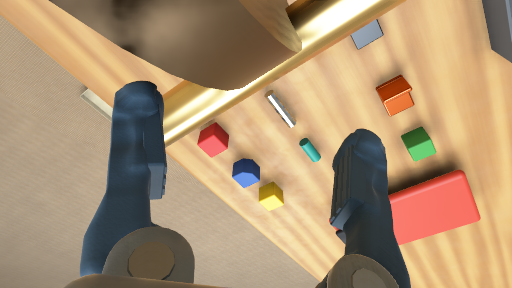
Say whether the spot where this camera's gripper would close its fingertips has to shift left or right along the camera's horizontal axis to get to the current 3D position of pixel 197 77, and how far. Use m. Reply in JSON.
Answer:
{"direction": "left", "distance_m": 0.019}

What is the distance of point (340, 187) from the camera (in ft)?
0.349

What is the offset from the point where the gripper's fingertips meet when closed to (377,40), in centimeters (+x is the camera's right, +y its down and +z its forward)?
(18.0, -14.6, 31.6)

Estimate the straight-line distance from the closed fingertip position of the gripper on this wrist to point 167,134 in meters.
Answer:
0.097

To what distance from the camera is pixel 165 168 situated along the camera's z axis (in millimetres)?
86

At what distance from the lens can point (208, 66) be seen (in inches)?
3.69

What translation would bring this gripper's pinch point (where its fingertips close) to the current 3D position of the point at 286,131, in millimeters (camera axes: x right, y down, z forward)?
(57, -16, 427)

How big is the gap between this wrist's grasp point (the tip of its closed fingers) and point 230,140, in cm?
44.4

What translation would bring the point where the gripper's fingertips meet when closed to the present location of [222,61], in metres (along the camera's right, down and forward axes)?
(-0.010, -0.019, -0.029)

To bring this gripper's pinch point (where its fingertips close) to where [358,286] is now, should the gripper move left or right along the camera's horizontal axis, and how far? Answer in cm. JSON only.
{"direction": "right", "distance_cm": 2.4}

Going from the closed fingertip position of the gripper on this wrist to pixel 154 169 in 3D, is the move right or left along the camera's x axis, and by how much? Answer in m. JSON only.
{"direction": "left", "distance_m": 0.028}

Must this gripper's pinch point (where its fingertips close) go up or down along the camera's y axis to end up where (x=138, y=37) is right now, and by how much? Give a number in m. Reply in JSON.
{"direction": "up", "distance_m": 0.019}

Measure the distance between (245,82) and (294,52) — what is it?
0.023 m

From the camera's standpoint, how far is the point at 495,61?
459 mm

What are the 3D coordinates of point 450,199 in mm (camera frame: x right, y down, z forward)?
(389, 111, 595)

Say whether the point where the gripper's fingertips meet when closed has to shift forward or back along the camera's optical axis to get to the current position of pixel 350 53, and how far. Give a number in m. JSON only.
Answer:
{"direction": "forward", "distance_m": 0.329}

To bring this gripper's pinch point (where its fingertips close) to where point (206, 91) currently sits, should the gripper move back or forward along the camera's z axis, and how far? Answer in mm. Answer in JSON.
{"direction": "forward", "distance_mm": 56}

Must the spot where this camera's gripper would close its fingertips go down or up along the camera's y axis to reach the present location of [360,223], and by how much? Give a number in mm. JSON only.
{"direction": "down", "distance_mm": 31}

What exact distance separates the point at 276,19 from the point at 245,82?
2.8cm

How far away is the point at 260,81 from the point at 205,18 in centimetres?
10.1
